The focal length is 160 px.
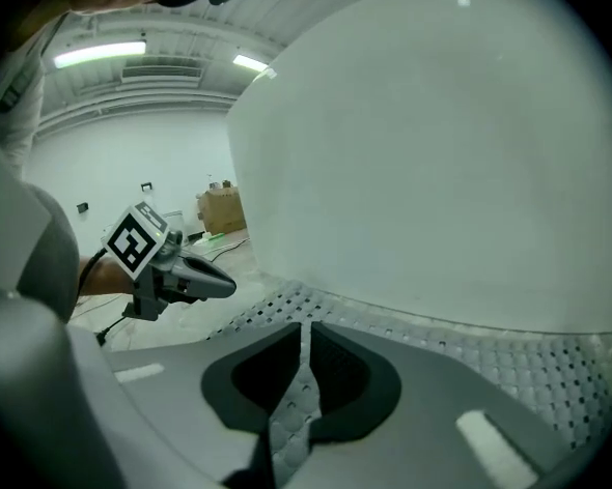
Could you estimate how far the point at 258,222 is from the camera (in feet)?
1.487

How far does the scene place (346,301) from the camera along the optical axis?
1.024ft

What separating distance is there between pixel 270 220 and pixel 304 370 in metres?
0.348

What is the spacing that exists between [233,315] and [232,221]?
77.70 inches

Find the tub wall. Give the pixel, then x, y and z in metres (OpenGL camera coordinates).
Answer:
(439, 160), at (0.171, 0.109, -0.151)

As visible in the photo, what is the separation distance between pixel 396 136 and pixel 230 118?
19.02 inches

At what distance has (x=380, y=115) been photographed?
0.174m

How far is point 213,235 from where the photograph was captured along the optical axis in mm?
1863

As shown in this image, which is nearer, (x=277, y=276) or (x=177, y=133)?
(x=277, y=276)

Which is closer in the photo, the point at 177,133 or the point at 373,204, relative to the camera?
the point at 373,204

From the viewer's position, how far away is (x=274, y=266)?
0.477m

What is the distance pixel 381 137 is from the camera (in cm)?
18.7

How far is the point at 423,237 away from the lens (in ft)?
0.647

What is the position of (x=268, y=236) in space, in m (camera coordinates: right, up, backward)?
(-0.110, 0.023, -0.445)

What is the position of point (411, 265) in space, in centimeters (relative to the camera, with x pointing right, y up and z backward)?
(16.8, -3.4, -22.1)

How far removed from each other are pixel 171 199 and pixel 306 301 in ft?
8.971

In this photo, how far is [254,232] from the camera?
1.611 ft

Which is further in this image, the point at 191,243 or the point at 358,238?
the point at 191,243
